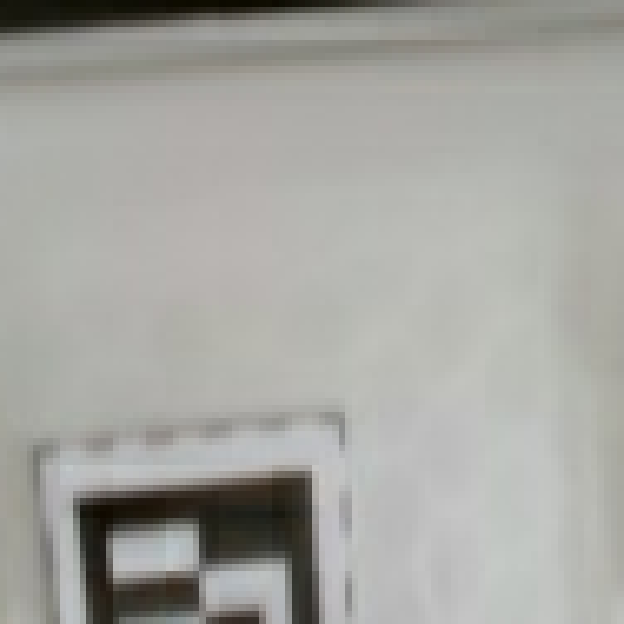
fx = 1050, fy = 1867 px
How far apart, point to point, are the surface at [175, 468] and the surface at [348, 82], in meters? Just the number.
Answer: 0.024
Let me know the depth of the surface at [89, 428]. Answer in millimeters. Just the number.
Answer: 93
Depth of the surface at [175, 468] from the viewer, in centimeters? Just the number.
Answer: 9.3
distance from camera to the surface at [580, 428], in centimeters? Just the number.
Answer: 8.7
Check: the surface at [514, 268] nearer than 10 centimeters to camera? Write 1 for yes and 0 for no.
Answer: 1
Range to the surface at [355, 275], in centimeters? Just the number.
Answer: 8.7
